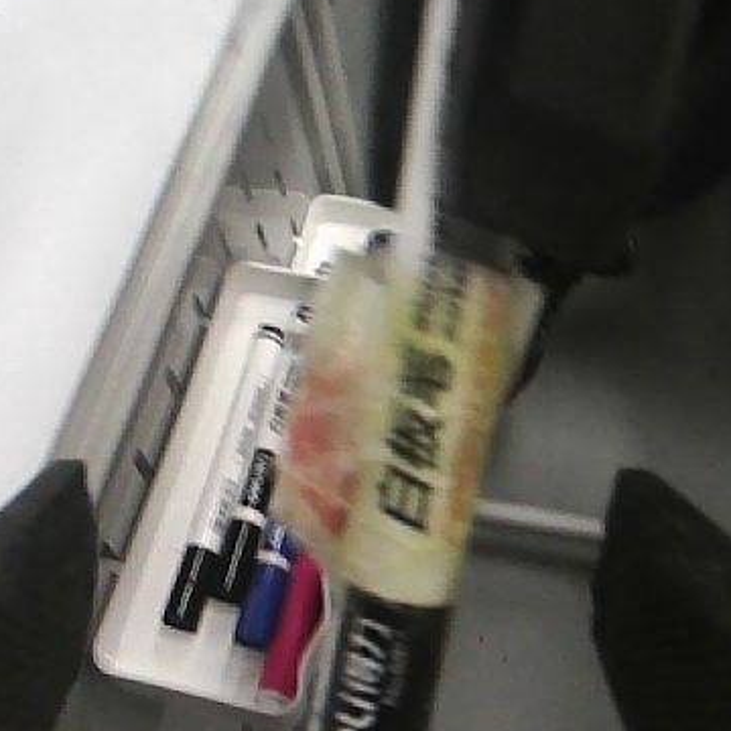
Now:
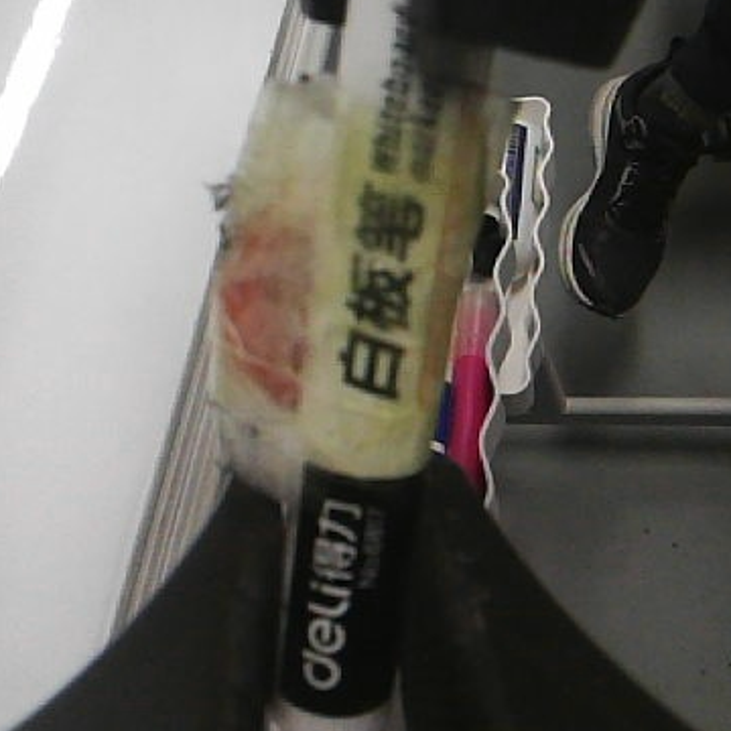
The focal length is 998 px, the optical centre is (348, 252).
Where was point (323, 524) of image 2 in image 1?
moved
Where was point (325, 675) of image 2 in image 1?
moved
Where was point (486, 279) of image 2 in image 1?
hidden
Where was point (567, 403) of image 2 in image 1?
hidden
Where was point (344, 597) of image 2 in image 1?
moved
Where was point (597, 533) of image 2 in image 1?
hidden
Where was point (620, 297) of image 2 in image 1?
hidden
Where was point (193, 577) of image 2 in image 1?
on the gripper
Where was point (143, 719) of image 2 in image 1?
on the gripper
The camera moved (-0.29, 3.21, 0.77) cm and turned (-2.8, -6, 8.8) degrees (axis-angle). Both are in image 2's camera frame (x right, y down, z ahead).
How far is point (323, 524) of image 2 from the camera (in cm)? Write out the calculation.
Match in image 1: it moved, so can't triangulate
Depth by eye: about 10.5 cm
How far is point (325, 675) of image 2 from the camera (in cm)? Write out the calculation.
Match in image 1: it moved, so can't triangulate
Depth by eye: about 10.7 cm
